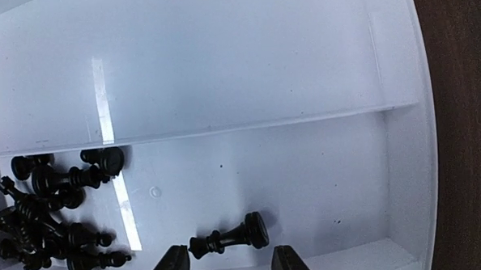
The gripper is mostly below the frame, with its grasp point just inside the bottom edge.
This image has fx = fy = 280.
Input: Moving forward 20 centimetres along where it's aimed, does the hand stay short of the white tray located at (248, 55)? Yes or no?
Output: no
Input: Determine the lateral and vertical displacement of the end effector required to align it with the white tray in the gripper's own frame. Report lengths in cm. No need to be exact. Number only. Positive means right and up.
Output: [1, 6]
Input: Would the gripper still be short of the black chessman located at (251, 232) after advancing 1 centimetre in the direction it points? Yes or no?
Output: yes
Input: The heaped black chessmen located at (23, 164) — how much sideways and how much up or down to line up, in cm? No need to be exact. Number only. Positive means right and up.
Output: [-12, 1]
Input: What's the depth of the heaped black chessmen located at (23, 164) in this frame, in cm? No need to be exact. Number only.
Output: 13
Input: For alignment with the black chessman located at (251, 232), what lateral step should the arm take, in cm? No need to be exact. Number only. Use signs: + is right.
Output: 1
